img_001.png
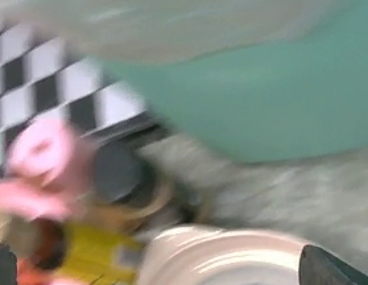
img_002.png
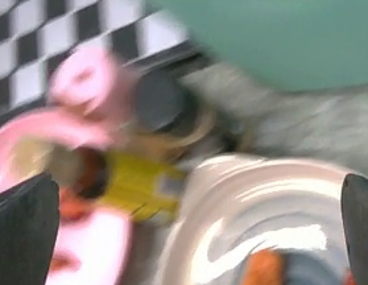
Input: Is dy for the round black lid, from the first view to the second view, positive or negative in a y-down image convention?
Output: negative
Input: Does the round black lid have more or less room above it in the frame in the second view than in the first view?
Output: less
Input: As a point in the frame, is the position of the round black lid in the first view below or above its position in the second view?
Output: below
